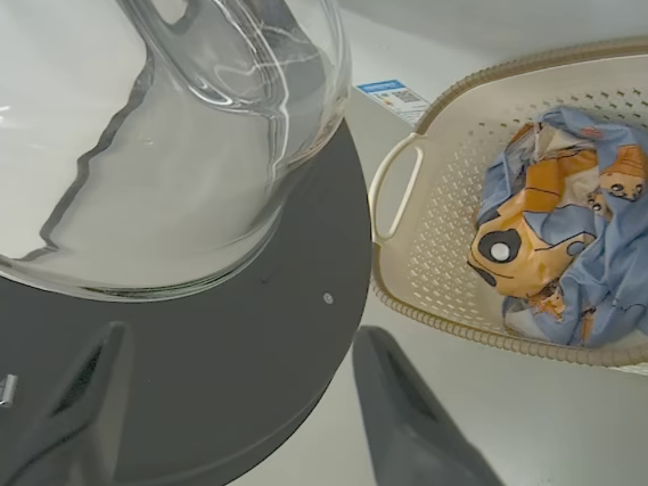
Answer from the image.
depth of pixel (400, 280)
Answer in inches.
It's roughly 21.0 inches from the lens.
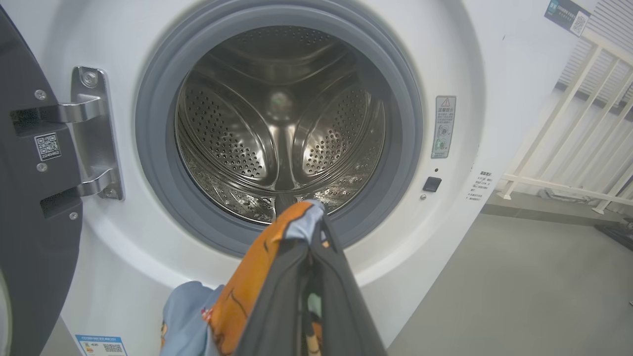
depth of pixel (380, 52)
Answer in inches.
It's roughly 9.5 inches from the lens.
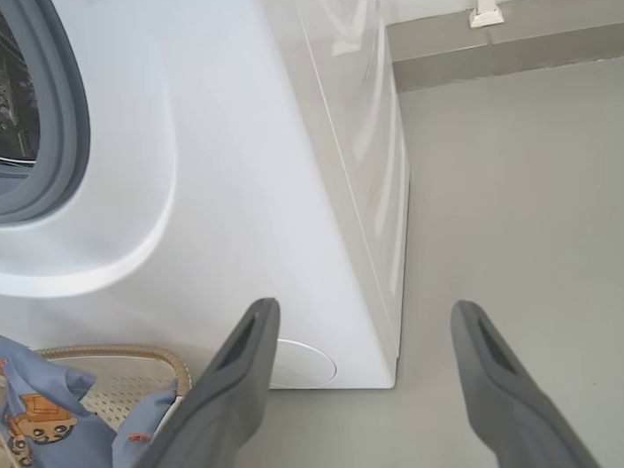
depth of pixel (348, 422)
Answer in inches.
It's roughly 18.1 inches from the lens.
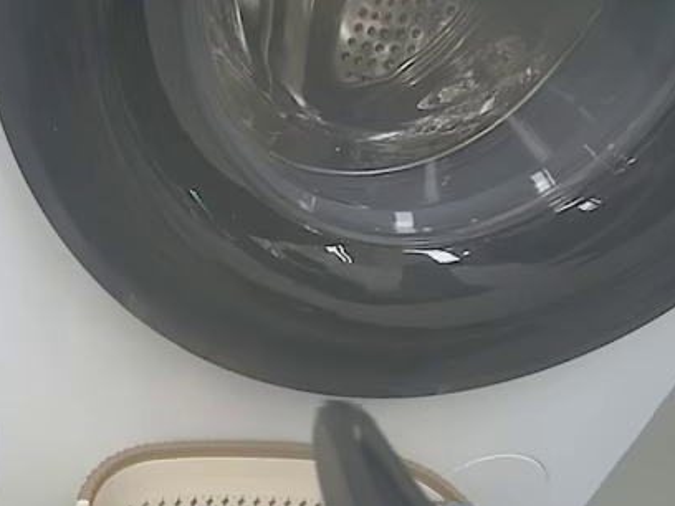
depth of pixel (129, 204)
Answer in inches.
It's roughly 16.6 inches from the lens.
